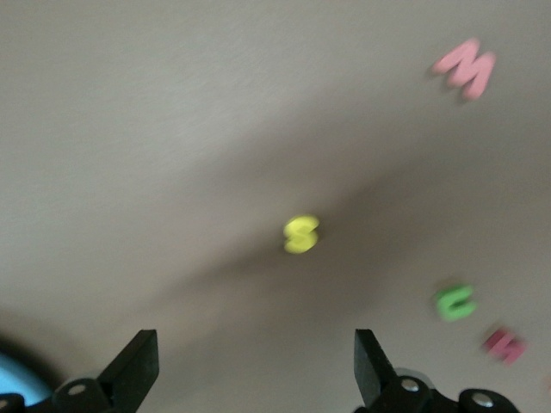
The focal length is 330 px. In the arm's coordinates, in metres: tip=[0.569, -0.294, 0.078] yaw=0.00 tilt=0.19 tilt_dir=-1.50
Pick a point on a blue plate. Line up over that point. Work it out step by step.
Blue plate: pixel (14, 382)
Where the gripper would land: (262, 262)
Error right in the picture ≈ -0.179 m
Error up in the picture ≈ -0.077 m
Picture right, in the arm's axes = (cos(yaw), sin(yaw)) = (cos(0.00), sin(0.00)) = (1.000, 0.000)
Picture up, in the arm's axes = (-sin(yaw), cos(yaw)) = (0.000, 1.000)
Move = error right * picture right + error up * picture up = -0.179 * (1.000, 0.000) + (-0.077) * (0.000, 1.000) = (-0.179, -0.077) m
Goal = tip + move = (0.569, -0.294) + (-0.179, -0.077) = (0.390, -0.371) m
Length of the move = sqrt((-0.179)^2 + (-0.077)^2) = 0.195 m
Already lined up (within 0.02 m)? 0.195 >= 0.02, so no
